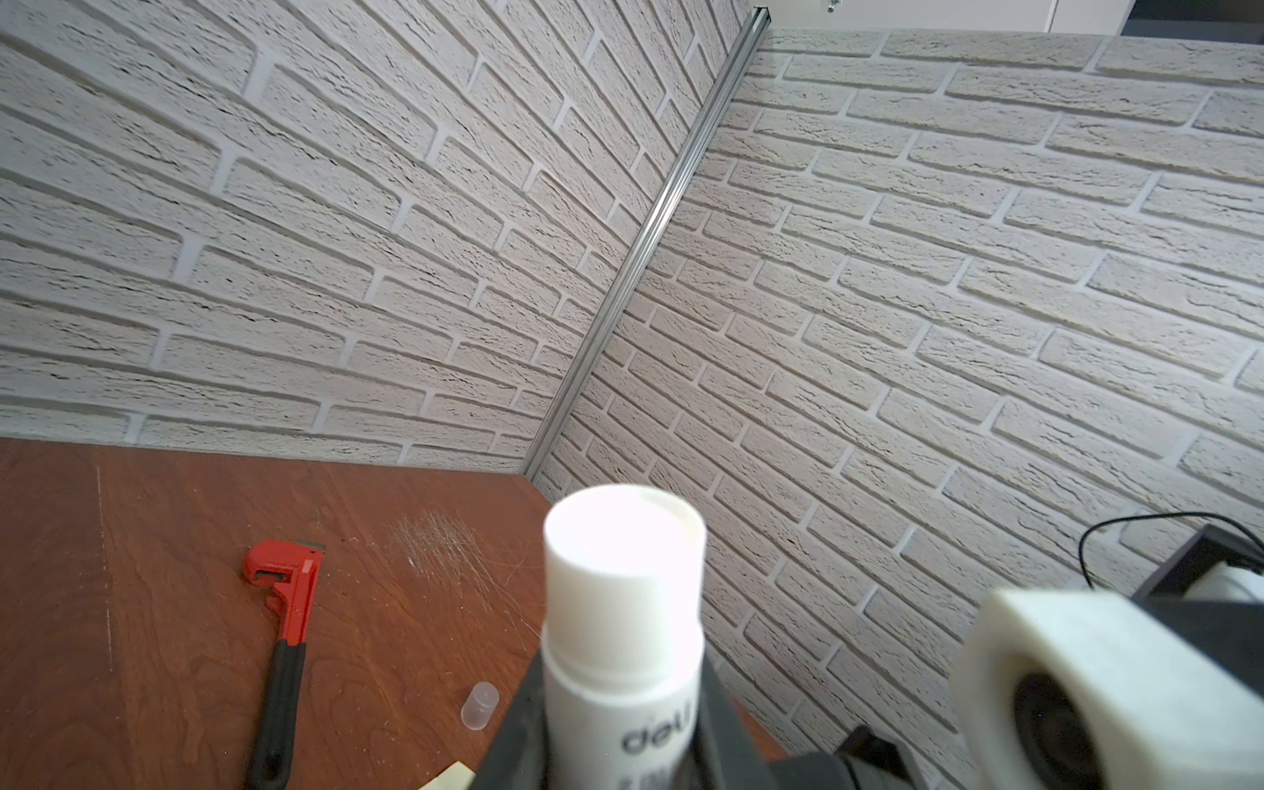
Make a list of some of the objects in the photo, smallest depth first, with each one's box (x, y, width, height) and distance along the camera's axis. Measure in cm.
- clear plastic cap: [542, 485, 164, 209]; 5.9 cm
- red pipe wrench: [243, 540, 81, 250]; 40.5 cm

